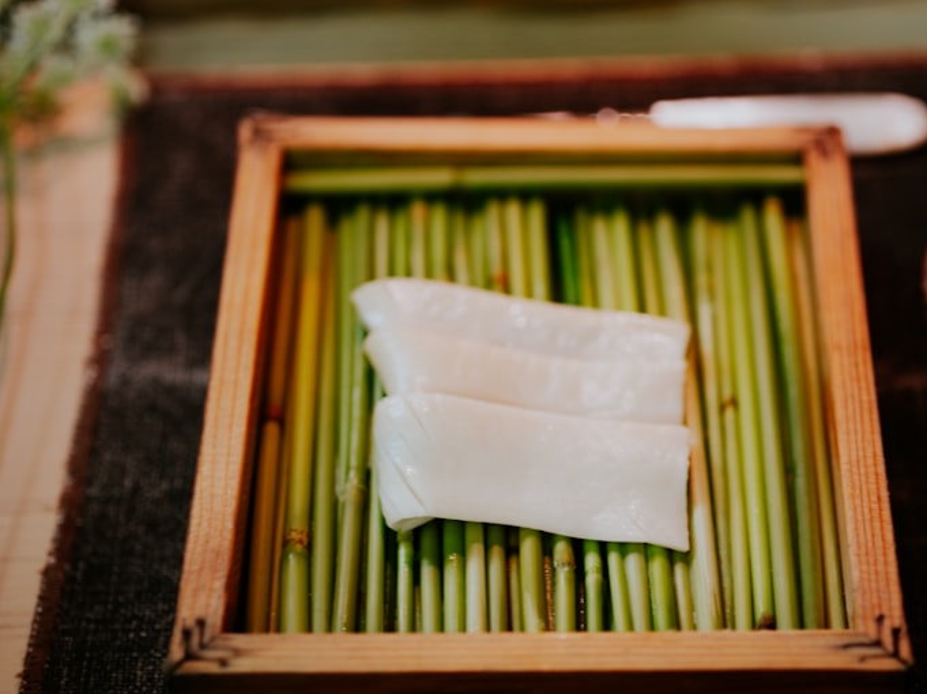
Query: dist the spot at pixel column 98, row 430 to the green bamboo stem at column 532, row 177, in cm? Leave out the unit.
Result: 13
Query: Estimate how far the wooden serving box at column 528, row 671 lies from the white flower sprig at column 23, row 38 in the physical scene. Report lengths in cm. Leave out the unit.
Result: 26
Query: What's the distance to the white flower sprig at column 23, row 38 from the camera position, in cm? Leave out the unit.
Result: 52
Query: How far is it from the spot at pixel column 108, row 173 over to the spot at pixel column 524, row 17, in cm? Leave out the unit.
Result: 14
